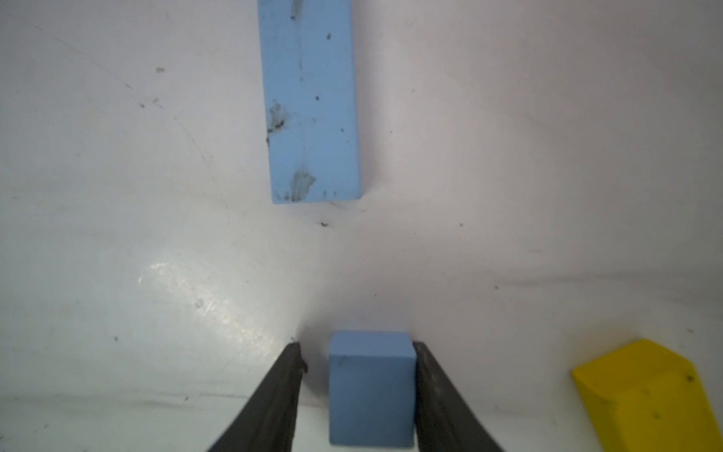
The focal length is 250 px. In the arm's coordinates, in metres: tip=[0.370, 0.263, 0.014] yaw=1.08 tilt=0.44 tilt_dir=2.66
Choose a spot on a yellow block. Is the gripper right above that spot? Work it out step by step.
Yellow block: pixel (641, 388)
Spot straight below the gripper: (354, 361)
Offset right in the image ~ 0.097 m
Offset up in the image ~ -0.003 m
Image right, in the arm's axes = (cos(yaw), sin(yaw)) = (cos(1.08), sin(1.08)) = (0.471, 0.882)
Image up, in the arm's axes = (-sin(yaw), cos(yaw)) = (-0.882, 0.471)
Move = offset right * image right + offset up * image up = 0.097 * (0.471, 0.882) + (-0.003) * (-0.882, 0.471) = (0.048, 0.084) m
Goal = tip + move = (0.370, 0.263) + (0.048, 0.084) = (0.418, 0.347) m
Length of the move = sqrt(0.048**2 + 0.084**2) = 0.097 m
Lined up (within 0.02 m)? 0.097 >= 0.02, so no
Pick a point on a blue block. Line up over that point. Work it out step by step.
Blue block: pixel (307, 58)
Spot straight below the gripper: (354, 361)
Offset right in the image ~ -0.015 m
Offset up in the image ~ 0.096 m
Image right, in the arm's axes = (cos(yaw), sin(yaw)) = (cos(1.08), sin(1.08)) = (0.471, 0.882)
Image up, in the arm's axes = (-sin(yaw), cos(yaw)) = (-0.882, 0.471)
Move = offset right * image right + offset up * image up = -0.015 * (0.471, 0.882) + 0.096 * (-0.882, 0.471) = (-0.092, 0.032) m
Goal = tip + move = (0.370, 0.263) + (-0.092, 0.032) = (0.278, 0.295) m
Length of the move = sqrt((-0.092)**2 + 0.032**2) = 0.097 m
Already lined up (within 0.02 m)? 0.097 >= 0.02, so no
